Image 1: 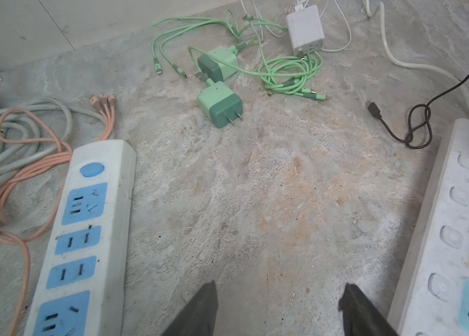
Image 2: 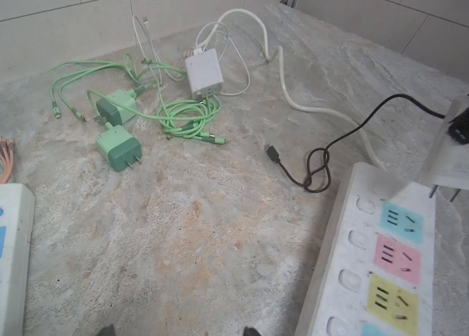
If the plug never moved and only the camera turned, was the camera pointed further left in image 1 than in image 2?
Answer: yes
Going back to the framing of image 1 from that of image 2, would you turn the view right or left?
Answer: left
